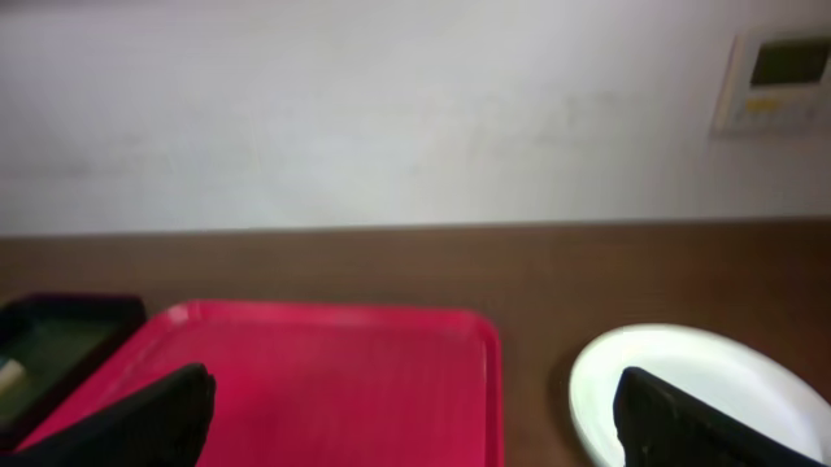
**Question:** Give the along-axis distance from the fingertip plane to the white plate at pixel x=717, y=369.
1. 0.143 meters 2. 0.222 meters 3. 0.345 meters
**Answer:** 2

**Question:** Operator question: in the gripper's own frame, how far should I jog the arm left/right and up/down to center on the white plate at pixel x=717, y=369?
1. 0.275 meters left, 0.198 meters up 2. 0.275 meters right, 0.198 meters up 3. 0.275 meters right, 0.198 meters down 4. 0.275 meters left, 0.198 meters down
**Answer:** 3

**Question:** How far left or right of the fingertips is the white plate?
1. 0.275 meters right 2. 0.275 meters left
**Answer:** 1

